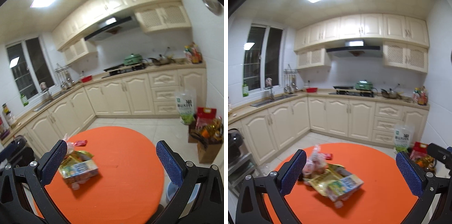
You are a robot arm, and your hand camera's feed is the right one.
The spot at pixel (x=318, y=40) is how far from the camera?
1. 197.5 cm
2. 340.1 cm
1
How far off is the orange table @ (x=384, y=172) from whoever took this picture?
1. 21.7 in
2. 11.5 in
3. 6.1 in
2
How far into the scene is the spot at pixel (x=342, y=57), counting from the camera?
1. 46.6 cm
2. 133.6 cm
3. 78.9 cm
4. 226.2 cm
4
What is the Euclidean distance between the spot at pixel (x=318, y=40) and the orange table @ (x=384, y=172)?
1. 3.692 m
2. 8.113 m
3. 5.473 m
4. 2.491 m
4
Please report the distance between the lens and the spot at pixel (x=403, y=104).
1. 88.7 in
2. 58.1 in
2
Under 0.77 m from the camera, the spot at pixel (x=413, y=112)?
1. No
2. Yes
1
